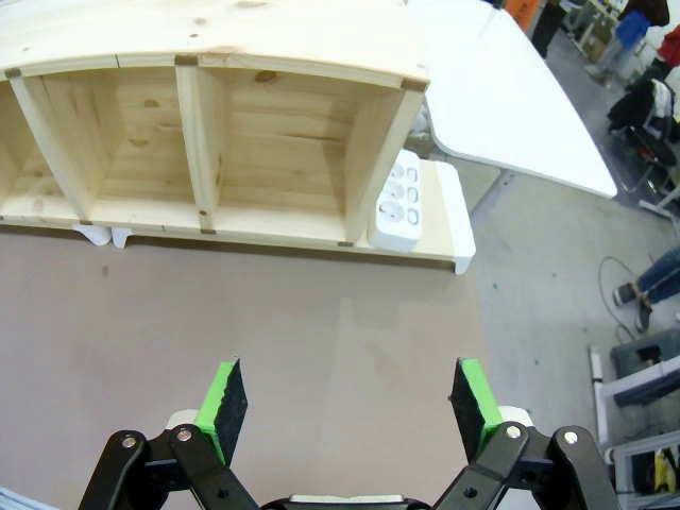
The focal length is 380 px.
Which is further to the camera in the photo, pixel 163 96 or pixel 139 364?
pixel 163 96

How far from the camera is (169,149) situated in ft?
1.774

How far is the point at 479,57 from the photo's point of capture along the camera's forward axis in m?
1.071

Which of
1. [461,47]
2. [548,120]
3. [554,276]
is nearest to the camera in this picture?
[548,120]

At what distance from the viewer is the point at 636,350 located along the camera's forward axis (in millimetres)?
1610

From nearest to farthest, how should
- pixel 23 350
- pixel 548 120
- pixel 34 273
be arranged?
pixel 23 350
pixel 34 273
pixel 548 120

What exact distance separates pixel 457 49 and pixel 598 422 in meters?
1.780

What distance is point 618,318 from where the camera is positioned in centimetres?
187.5

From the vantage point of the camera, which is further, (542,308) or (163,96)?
(542,308)

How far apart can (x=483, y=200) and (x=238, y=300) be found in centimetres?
86.2

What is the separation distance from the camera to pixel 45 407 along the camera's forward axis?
39.0 centimetres

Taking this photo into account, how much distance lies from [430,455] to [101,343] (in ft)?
1.573

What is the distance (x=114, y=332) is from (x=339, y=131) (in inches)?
17.70

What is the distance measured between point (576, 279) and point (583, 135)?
1.204 m

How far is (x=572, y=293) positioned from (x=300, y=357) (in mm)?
1915

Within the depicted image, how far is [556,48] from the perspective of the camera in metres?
3.871

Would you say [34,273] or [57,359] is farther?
[34,273]

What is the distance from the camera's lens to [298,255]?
58.1 cm

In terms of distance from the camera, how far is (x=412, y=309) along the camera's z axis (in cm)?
57.8

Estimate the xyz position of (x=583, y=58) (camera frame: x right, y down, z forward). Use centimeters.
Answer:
(334.9, -281.8, 402.5)

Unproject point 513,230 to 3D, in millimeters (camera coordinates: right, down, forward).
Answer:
(965, -188, 2001)

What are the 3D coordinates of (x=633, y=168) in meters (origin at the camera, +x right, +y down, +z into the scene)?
(2.786, -0.905, 2.836)

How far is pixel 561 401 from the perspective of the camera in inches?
60.73
